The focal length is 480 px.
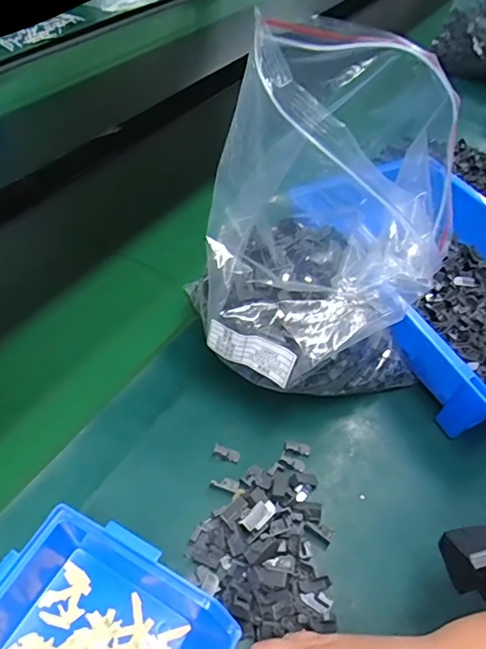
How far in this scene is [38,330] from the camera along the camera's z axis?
0.481 m

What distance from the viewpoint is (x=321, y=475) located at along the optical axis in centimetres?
39.5

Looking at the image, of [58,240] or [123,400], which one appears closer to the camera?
[123,400]

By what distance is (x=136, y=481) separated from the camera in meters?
0.383

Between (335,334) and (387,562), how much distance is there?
17.4 cm

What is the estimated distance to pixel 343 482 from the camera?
396 millimetres

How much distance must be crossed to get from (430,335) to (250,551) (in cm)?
23.1

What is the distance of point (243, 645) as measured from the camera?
0.316 metres

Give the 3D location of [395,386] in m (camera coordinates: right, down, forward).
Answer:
(0.144, 0.059, 0.455)

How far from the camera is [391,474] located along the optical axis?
1.335 feet

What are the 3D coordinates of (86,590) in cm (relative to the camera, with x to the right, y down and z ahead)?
(-10.6, 18.1, 32.4)

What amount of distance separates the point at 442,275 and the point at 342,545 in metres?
0.309

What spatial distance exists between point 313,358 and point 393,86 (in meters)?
0.197

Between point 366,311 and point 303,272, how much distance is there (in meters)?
0.077

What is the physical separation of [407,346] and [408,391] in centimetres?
4.5

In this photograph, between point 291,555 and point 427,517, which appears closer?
point 291,555

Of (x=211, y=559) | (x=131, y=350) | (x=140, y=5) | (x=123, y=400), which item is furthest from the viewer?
(x=140, y=5)

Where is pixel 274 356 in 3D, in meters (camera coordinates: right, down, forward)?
(0.024, 0.024, 0.366)

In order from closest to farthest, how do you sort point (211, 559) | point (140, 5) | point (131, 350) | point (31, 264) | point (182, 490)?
point (211, 559)
point (182, 490)
point (131, 350)
point (31, 264)
point (140, 5)

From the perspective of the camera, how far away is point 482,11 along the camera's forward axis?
2.899 ft

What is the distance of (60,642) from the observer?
0.302m

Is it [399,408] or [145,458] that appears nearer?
[145,458]

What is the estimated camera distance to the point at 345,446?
1.367ft
